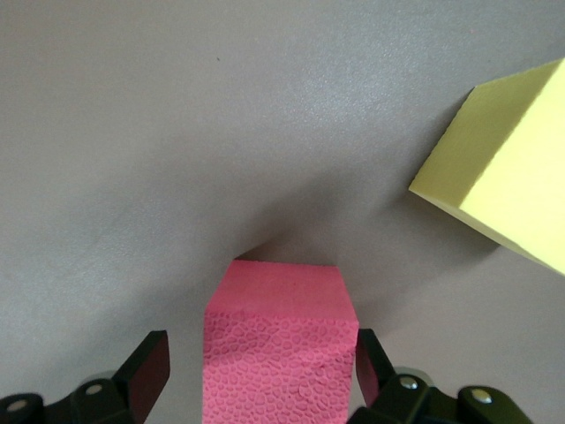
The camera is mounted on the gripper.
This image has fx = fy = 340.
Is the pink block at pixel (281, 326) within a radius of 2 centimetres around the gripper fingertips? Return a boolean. false
